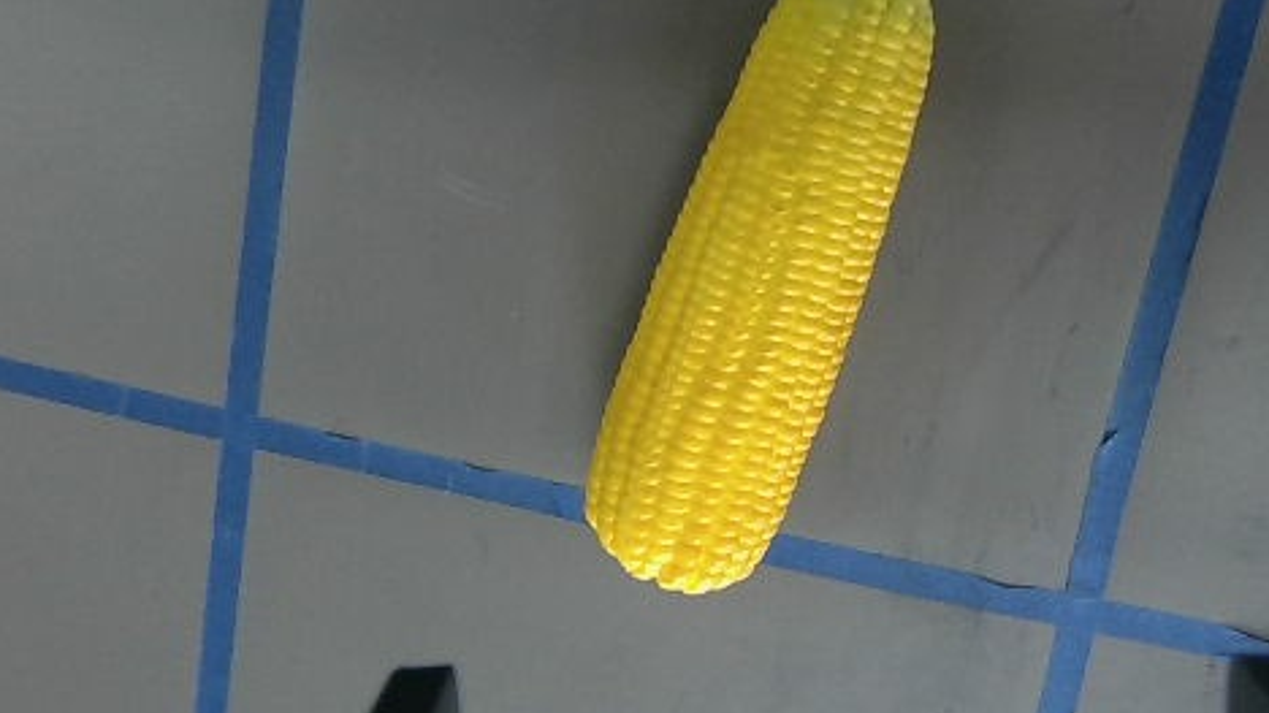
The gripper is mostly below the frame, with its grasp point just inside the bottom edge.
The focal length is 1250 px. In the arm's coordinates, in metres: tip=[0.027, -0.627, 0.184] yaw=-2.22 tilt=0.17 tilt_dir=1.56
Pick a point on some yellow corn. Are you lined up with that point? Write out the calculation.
Yellow corn: at (730, 370)
Going straight down, the gripper lands at: (872, 322)
Error right in the picture ≈ -0.031 m
Error up in the picture ≈ 0.000 m
Picture right, in the arm's axes = (cos(yaw), sin(yaw)) = (cos(-2.22), sin(-2.22)) = (-0.605, -0.797)
Picture up, in the arm's axes = (-sin(yaw), cos(yaw)) = (0.797, -0.605)
Move = error right * picture right + error up * picture up = -0.031 * (-0.605, -0.797) + 0.000 * (0.797, -0.605) = (0.019, 0.025) m
Target = tip + move = (0.027, -0.627) + (0.019, 0.025) = (0.046, -0.602) m
Length of the move = sqrt(0.019^2 + 0.025^2) = 0.031 m
Lined up (within 0.02 m)? 0.031 >= 0.02, so no
